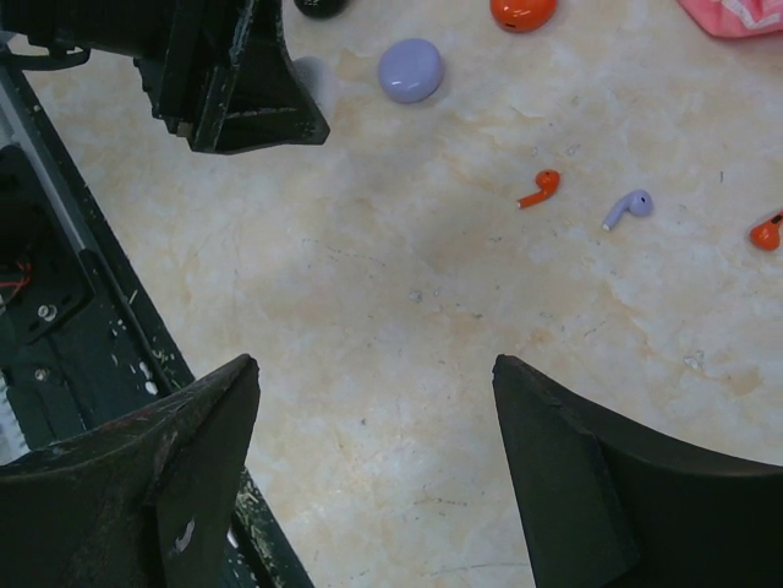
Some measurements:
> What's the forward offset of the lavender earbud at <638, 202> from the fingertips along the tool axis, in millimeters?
155
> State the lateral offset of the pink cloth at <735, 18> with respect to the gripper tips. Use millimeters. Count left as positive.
-220
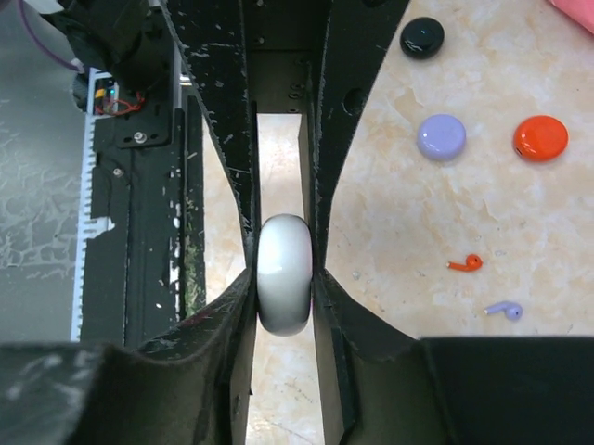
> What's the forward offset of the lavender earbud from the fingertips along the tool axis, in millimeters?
77
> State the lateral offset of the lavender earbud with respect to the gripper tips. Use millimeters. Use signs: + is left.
-208
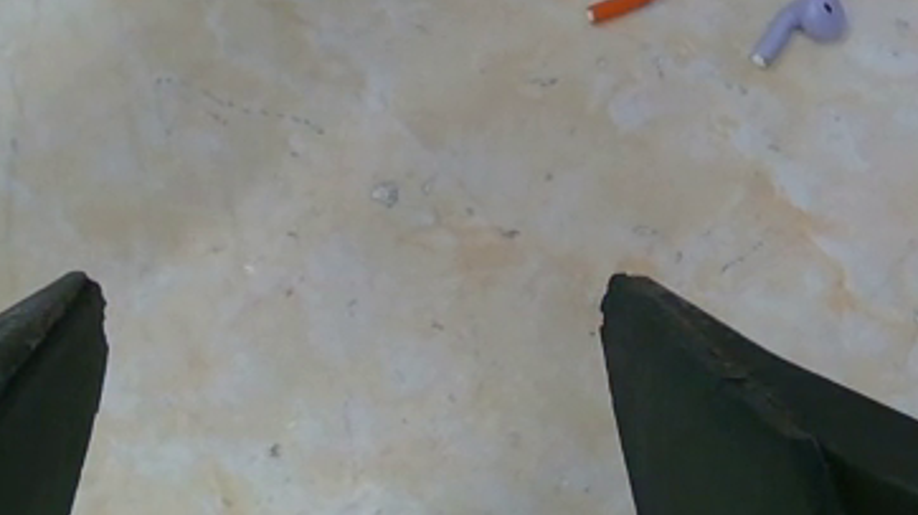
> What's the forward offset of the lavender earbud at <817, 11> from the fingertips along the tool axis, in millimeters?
160
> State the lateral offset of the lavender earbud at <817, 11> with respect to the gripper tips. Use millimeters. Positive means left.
-143
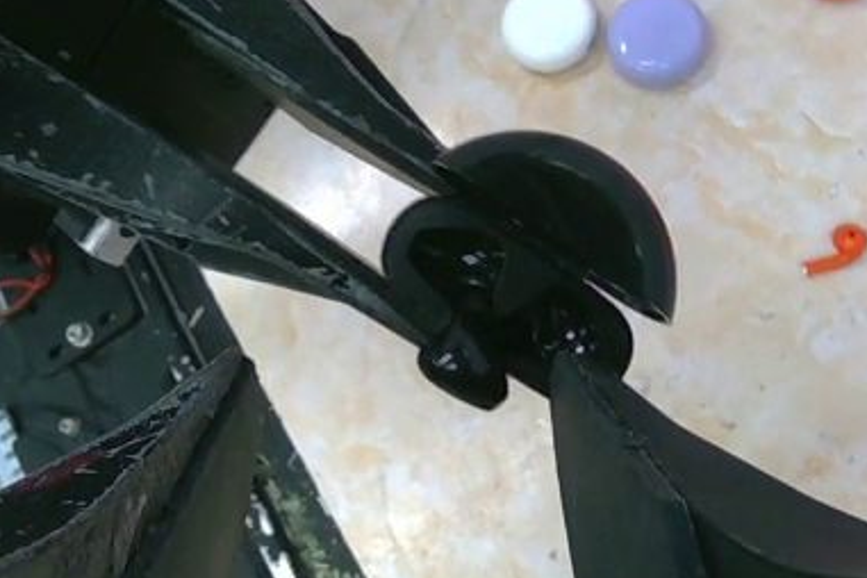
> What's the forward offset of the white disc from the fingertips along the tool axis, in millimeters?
300
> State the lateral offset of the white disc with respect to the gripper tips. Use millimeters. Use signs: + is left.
-66
